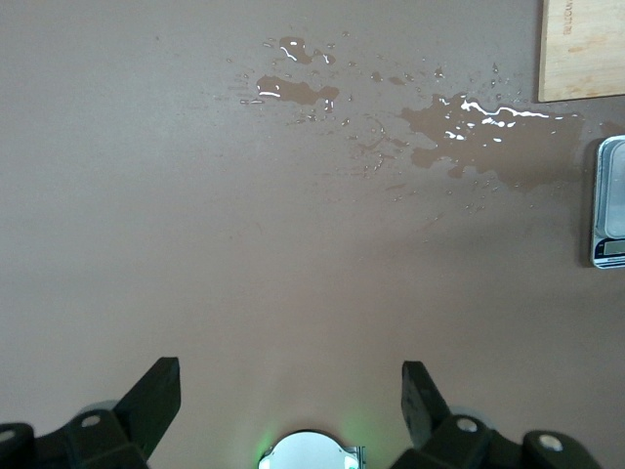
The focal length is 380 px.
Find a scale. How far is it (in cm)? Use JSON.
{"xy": [608, 227], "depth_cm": 56.0}
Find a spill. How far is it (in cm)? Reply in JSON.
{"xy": [470, 134], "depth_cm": 56.6}
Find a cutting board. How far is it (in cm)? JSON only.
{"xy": [582, 46], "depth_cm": 51.9}
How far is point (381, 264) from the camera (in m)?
0.622
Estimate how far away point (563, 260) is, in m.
0.613
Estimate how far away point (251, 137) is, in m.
0.575
